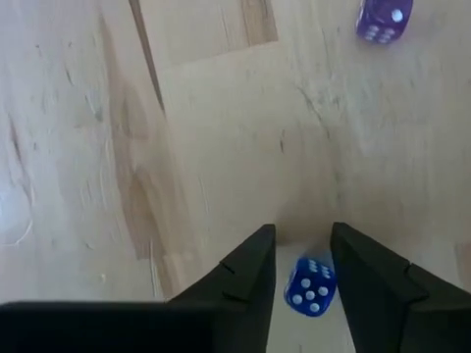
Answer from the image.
Imagine wiping the image blank with a sideways stroke beginning at the right border. Does the small blue die at (310, 288) vanish ahead of the centre point?
Yes.
If you subtract the horizontal image position of the tiny purple die at (385, 14) from that of the small blue die at (310, 288), measured from the left edge, is the result positive?
No.
